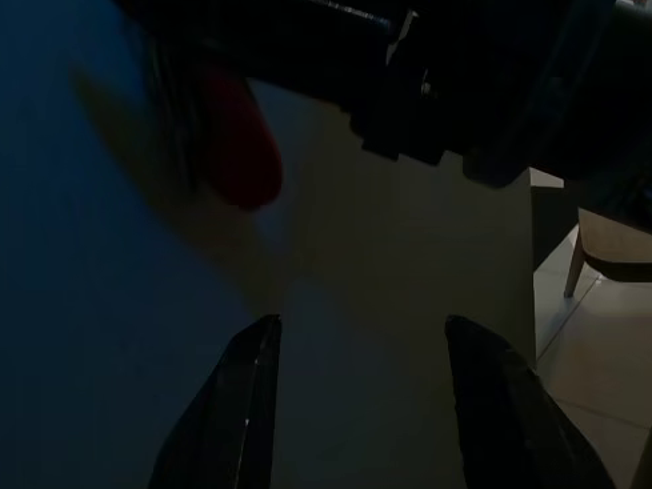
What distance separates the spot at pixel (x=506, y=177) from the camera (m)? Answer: Somewhere near 0.138 m.
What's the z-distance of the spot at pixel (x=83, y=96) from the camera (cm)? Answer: I'd say 15.6 cm.
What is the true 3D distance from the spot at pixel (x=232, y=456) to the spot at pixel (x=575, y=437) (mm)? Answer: Best guess: 47 mm.
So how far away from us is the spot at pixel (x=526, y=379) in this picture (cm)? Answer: Roughly 8.2 cm.
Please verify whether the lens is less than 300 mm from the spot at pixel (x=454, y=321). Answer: Yes
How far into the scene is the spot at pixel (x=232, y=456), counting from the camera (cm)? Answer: 7.2 cm from the camera.
